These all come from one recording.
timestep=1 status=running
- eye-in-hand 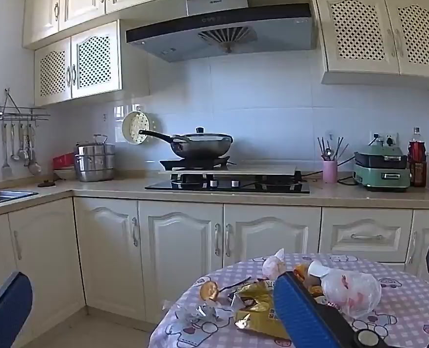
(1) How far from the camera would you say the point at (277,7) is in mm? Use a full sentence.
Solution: The camera sees the point at (277,7) at a depth of 1160 millimeters.
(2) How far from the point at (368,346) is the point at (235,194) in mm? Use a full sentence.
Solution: The segment joining the point at (235,194) and the point at (368,346) has a length of 1169 millimeters.
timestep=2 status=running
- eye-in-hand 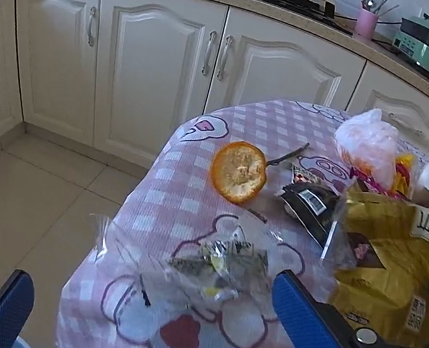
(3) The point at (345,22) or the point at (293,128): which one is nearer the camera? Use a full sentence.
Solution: Looking at the point at (345,22) and the point at (293,128), the camera sits closer to the point at (293,128).
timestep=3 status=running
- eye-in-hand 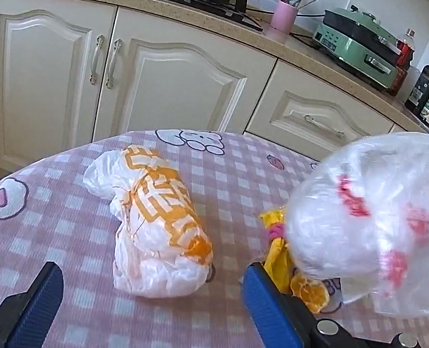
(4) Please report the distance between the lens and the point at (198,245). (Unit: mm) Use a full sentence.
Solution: The camera sees the point at (198,245) at a depth of 151 millimeters.
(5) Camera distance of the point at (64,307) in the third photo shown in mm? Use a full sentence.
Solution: The point at (64,307) in the third photo shown sits 144 millimeters from the camera.
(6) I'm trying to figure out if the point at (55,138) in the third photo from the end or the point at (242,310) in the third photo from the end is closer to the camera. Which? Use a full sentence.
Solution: Of the point at (55,138) in the third photo from the end and the point at (242,310) in the third photo from the end, nearest the camera position is the point at (242,310) in the third photo from the end.
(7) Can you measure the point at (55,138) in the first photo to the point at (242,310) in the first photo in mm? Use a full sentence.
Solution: The distance separating the point at (55,138) in the first photo and the point at (242,310) in the first photo is roughly 2043 millimeters.
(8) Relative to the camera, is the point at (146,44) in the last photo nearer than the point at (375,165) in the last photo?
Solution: No
